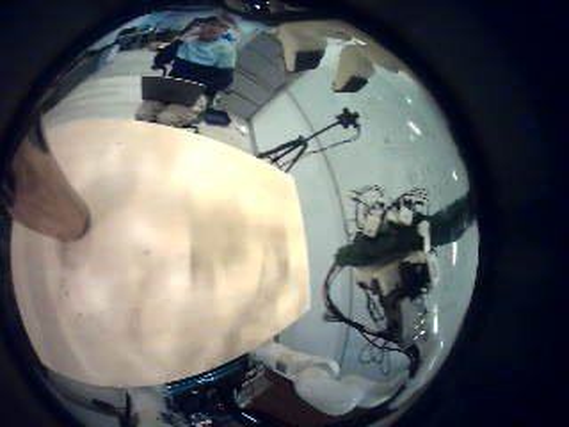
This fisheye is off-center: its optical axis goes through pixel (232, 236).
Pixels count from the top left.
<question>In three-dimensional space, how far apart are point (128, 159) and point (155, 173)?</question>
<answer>8.7 cm</answer>
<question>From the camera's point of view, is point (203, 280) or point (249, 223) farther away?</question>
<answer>point (249, 223)</answer>
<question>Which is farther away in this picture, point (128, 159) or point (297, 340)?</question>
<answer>point (297, 340)</answer>
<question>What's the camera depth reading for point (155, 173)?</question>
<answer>29.7 cm</answer>
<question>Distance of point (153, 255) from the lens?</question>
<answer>27.4 cm</answer>
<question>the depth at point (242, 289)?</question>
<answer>40.0 cm</answer>
